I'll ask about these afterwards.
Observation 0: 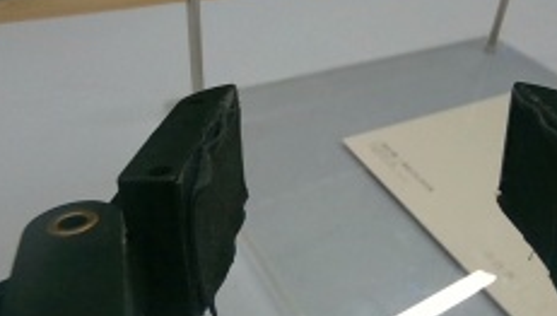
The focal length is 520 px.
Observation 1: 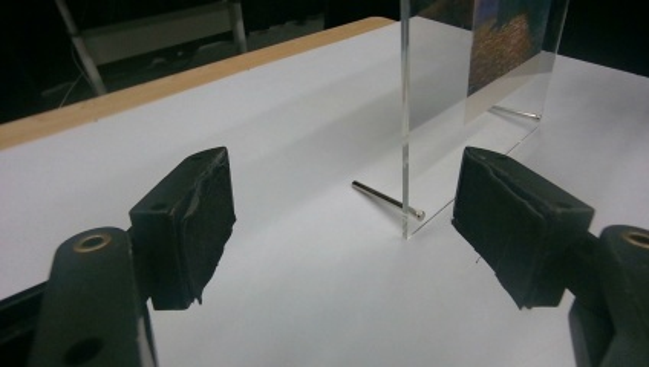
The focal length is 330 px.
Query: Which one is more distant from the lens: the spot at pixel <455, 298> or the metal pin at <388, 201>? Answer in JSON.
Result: {"result": "metal pin at <388, 201>"}
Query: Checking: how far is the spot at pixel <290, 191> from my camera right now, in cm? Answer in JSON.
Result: {"result_cm": 28.0}
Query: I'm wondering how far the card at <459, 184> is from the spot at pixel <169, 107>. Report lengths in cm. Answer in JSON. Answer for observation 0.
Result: {"result_cm": 15.4}
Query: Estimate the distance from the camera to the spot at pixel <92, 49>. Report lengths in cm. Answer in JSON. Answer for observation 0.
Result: {"result_cm": 33.4}
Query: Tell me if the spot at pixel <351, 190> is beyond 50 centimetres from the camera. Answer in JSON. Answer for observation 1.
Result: {"result": false}
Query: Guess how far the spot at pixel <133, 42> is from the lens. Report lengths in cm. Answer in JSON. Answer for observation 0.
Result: {"result_cm": 34.5}
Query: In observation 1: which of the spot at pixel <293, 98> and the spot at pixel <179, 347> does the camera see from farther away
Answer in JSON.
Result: {"result": "spot at pixel <293, 98>"}
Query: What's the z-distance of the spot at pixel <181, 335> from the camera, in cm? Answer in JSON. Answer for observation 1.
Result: {"result_cm": 18.9}
